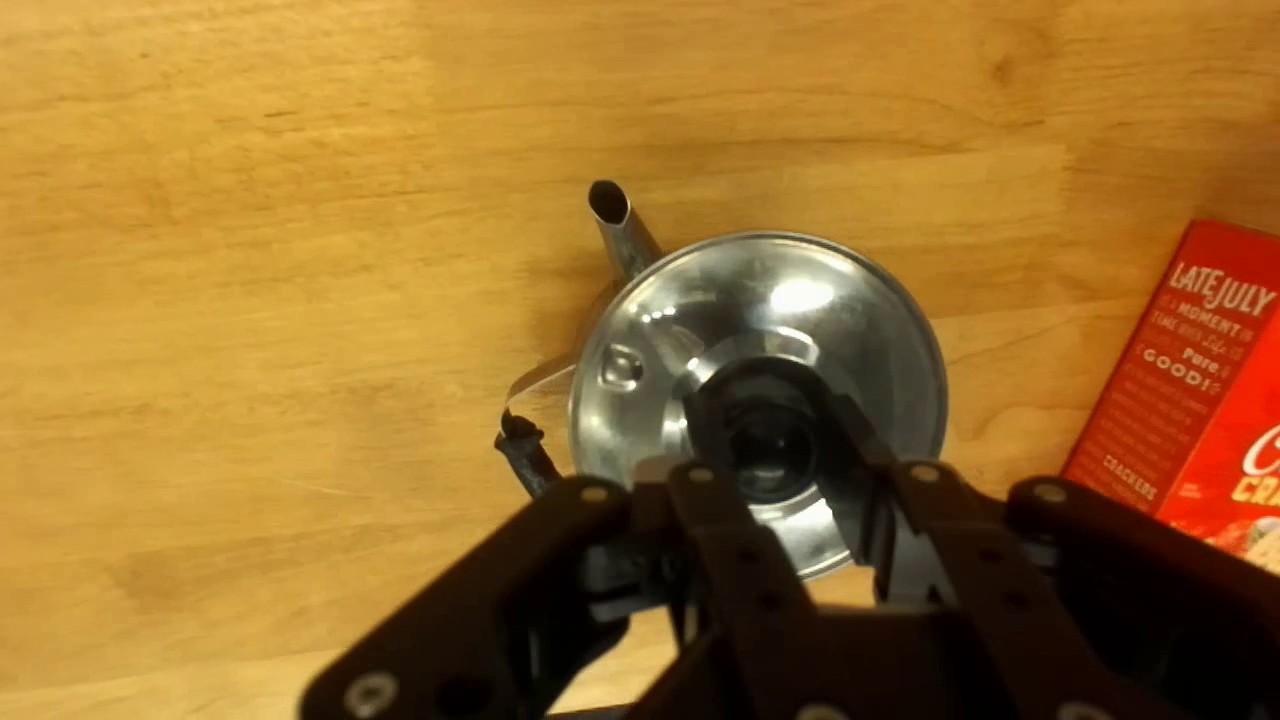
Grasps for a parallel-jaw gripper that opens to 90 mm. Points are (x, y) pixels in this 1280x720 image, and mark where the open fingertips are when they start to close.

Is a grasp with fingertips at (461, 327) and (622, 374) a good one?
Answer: No

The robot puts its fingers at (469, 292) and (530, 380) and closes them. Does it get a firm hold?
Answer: No

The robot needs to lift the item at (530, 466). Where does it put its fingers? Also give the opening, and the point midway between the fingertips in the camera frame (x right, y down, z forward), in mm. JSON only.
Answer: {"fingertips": [[480, 433], [570, 396]], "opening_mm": 41, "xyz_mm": [-49, 21, 306]}

